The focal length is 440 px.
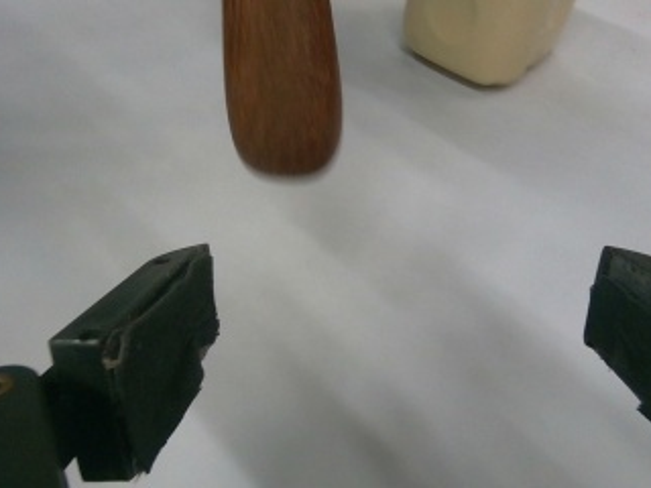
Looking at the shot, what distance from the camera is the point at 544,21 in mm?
228

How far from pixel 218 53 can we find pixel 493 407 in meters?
0.262

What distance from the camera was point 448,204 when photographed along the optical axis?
0.700ft

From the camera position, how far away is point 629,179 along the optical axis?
0.216 m

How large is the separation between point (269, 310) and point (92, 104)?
0.177 meters

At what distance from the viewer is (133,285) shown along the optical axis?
0.077 meters

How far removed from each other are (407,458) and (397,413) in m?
0.015

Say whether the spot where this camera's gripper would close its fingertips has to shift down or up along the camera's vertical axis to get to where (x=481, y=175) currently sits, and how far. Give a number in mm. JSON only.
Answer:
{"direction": "up", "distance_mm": 41}

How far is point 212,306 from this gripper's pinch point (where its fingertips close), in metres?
0.045

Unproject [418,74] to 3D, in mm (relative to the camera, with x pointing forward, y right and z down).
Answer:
(271, 58, -106)

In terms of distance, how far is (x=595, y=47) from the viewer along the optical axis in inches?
10.99

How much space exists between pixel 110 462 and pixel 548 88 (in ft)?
0.929

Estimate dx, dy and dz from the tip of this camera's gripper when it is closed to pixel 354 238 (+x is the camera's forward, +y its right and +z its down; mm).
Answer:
(93, -3, -9)

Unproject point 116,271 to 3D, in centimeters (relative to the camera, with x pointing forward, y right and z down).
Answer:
(20.2, -9.2, 1.2)

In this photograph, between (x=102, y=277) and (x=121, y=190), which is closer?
(x=102, y=277)

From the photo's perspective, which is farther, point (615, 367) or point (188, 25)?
point (188, 25)

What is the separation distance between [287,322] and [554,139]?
17.5 cm

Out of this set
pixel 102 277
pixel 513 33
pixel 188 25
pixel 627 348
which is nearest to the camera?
pixel 627 348

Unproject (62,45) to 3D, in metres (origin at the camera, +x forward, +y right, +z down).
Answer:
(0.302, -0.173, -0.131)

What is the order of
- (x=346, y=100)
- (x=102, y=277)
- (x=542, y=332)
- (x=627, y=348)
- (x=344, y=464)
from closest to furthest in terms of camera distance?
(x=627, y=348)
(x=344, y=464)
(x=542, y=332)
(x=102, y=277)
(x=346, y=100)

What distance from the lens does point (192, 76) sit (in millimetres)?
279

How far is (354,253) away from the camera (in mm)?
201

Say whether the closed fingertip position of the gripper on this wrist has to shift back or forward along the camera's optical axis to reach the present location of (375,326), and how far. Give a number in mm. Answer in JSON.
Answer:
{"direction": "forward", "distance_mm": 69}

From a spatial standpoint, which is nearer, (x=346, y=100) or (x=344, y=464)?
(x=344, y=464)

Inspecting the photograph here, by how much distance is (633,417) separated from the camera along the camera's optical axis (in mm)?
154

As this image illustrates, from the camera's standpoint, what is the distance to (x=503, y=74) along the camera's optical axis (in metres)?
0.245

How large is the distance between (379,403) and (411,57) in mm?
217
